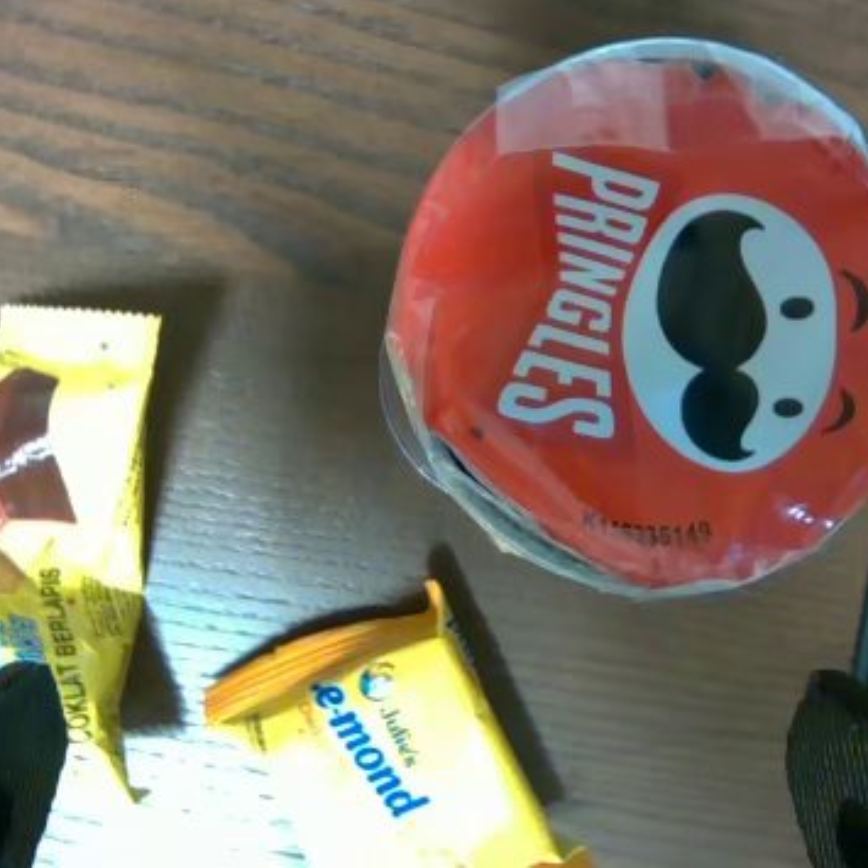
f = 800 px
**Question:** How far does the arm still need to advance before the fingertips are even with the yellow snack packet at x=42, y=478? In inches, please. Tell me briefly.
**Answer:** The yellow snack packet at x=42, y=478: 2.8 in.

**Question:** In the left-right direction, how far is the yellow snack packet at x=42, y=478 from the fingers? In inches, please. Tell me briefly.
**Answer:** Roughly 3.1 in left for the yellow snack packet at x=42, y=478.

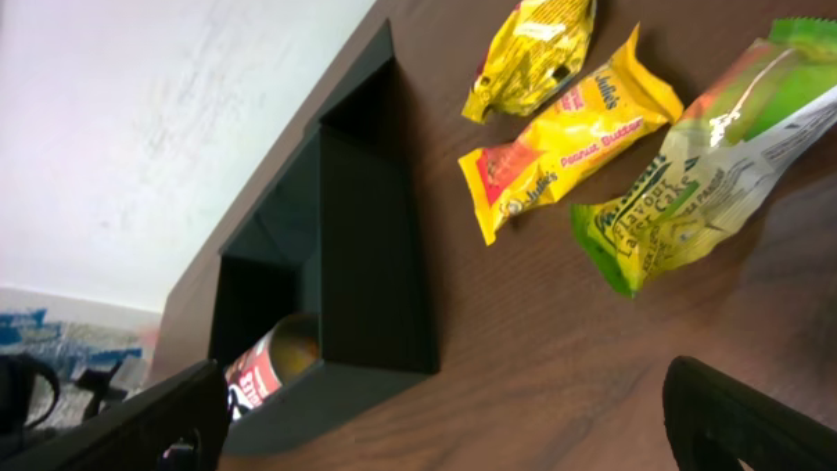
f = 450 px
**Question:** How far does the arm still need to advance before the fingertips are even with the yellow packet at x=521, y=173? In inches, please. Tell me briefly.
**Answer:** The yellow packet at x=521, y=173: 6.2 in.

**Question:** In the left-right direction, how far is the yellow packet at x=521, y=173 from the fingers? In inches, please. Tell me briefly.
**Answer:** Roughly 1.7 in right for the yellow packet at x=521, y=173.

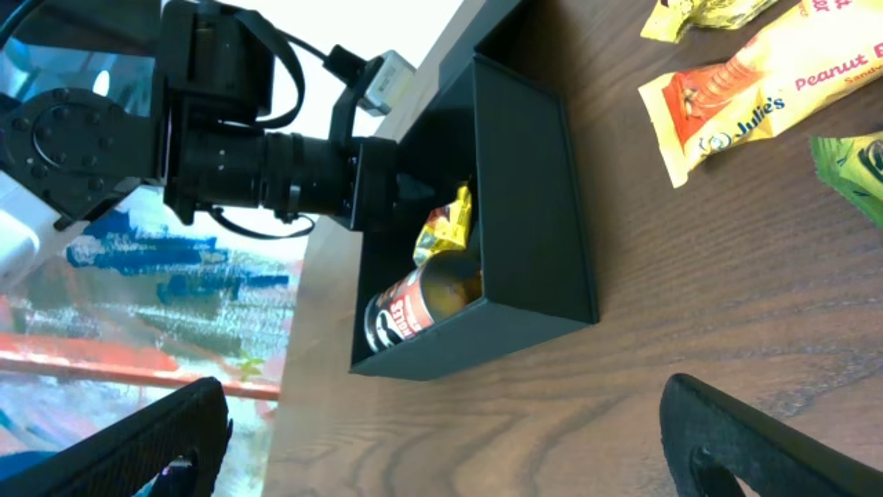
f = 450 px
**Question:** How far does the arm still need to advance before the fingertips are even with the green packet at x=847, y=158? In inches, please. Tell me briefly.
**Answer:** The green packet at x=847, y=158: 2.9 in.

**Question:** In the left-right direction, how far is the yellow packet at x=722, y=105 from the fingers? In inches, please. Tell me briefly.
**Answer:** Roughly 4.9 in right for the yellow packet at x=722, y=105.

